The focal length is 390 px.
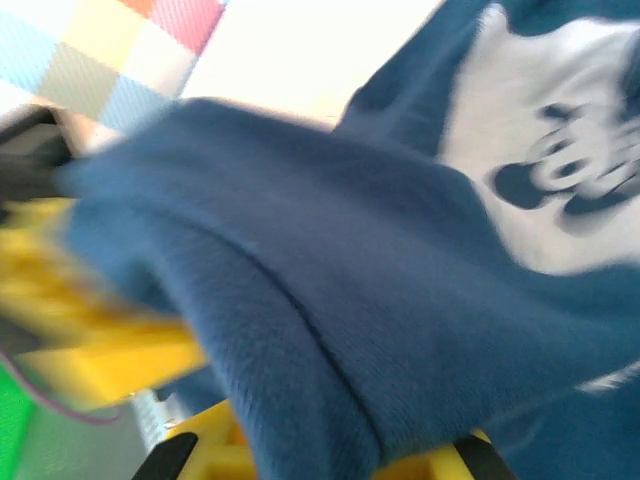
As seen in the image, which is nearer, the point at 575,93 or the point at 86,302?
the point at 86,302

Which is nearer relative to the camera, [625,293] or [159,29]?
[625,293]

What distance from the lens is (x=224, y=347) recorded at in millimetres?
63

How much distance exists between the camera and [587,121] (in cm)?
21.4

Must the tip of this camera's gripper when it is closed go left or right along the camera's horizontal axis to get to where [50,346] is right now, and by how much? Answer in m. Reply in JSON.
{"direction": "left", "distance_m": 0.067}

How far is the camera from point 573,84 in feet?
0.737

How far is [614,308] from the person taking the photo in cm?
16.8

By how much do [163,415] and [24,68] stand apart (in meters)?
0.494

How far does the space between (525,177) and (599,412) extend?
127 mm

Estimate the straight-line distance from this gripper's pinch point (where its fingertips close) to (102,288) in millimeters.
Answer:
65

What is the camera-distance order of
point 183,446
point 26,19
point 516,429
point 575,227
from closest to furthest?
1. point 183,446
2. point 516,429
3. point 575,227
4. point 26,19

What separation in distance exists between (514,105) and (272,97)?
265mm

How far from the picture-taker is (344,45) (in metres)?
0.374

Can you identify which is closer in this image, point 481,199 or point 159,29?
point 481,199

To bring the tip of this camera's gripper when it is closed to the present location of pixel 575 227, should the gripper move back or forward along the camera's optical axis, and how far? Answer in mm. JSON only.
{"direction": "forward", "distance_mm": 111}

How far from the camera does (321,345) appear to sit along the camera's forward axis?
6.7 cm

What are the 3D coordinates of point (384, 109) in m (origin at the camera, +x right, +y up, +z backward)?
(0.054, 0.102, -0.304)

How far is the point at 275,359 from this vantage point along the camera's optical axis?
6.2 cm

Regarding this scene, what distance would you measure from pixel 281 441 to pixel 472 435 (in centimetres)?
3.0

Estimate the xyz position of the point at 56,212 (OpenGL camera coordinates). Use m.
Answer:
(-0.077, 0.009, -0.115)

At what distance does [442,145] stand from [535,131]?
0.184ft

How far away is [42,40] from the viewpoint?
0.525 meters

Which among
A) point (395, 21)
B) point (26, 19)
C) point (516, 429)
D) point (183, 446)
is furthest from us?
point (26, 19)

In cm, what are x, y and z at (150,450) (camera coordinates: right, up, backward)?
(-17.5, -22.2, -41.4)

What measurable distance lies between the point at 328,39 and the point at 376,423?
403 mm

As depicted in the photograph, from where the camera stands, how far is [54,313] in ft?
0.329

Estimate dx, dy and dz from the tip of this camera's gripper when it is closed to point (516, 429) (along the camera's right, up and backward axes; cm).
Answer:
(8.5, -4.6, -7.4)
